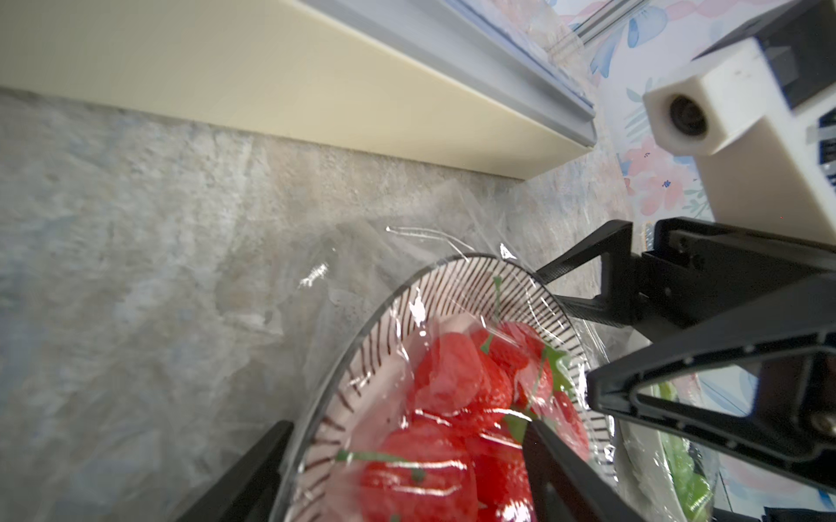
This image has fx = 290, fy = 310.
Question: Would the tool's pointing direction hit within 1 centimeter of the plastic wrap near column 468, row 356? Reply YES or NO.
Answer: NO

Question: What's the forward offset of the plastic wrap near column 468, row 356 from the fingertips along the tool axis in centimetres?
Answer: 2.7 centimeters

